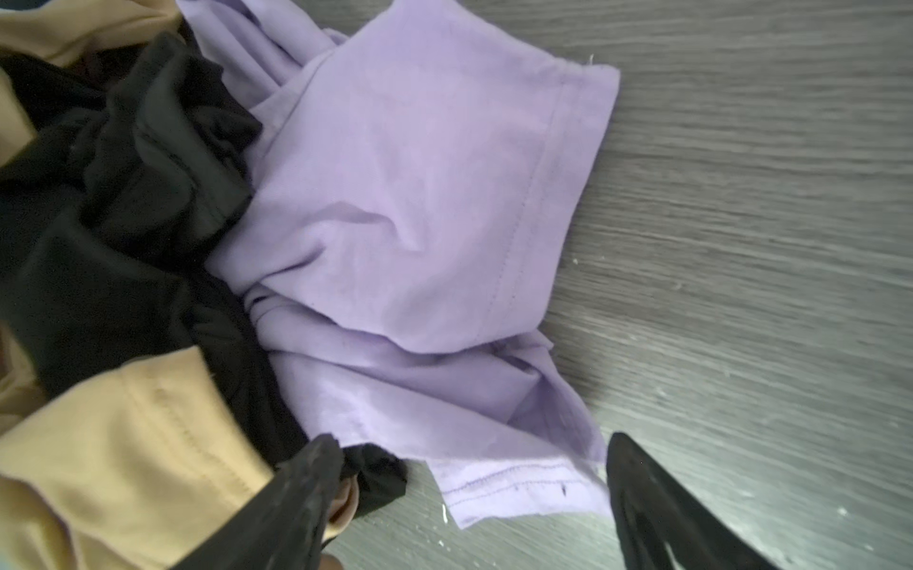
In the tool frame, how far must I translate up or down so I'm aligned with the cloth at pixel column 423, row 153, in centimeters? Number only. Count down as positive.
-7.2
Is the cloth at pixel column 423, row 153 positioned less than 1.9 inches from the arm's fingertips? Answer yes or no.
no
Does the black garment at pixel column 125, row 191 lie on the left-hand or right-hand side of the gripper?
left
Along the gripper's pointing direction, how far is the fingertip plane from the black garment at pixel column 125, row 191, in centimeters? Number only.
6.2
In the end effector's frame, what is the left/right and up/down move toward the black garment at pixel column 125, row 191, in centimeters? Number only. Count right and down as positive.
-13.0, -5.9
